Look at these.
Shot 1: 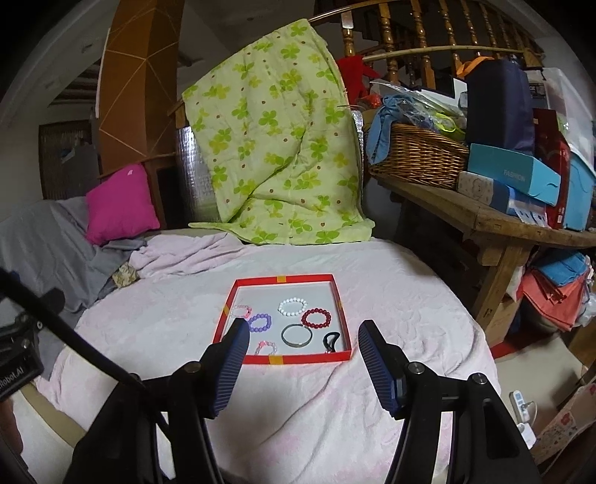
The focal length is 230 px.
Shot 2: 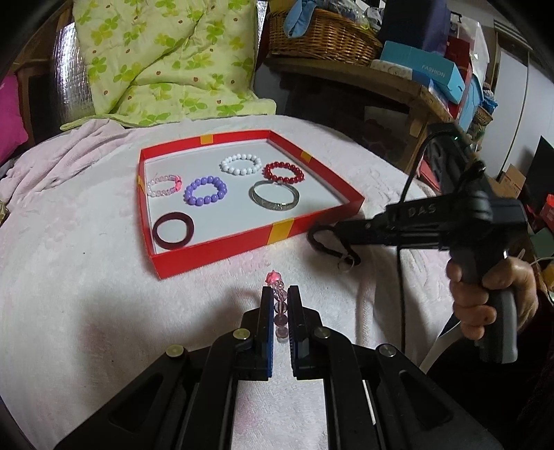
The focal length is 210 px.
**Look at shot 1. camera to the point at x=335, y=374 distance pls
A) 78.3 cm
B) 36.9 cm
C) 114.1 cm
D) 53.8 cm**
B

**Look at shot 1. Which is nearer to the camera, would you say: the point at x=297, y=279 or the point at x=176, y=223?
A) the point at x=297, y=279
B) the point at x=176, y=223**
A

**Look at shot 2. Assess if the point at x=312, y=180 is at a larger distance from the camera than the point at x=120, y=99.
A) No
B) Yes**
A

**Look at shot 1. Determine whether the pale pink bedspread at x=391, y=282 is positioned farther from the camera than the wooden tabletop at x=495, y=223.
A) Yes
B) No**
A

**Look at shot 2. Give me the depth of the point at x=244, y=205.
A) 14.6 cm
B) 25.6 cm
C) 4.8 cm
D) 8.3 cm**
B

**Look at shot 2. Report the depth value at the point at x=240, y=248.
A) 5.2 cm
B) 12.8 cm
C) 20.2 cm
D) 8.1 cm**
C

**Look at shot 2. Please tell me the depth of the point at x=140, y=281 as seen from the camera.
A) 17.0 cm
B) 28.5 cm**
A

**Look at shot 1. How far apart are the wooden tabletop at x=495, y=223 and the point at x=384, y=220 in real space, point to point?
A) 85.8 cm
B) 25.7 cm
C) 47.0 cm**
A

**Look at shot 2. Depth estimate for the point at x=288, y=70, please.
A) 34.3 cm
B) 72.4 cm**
B

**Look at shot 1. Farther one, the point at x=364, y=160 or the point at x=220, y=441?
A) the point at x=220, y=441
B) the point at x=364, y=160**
B

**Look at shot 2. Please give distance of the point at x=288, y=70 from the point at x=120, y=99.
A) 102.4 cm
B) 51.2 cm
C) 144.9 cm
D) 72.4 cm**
D

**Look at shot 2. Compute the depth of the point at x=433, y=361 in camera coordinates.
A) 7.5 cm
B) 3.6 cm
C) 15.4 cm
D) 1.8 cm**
C

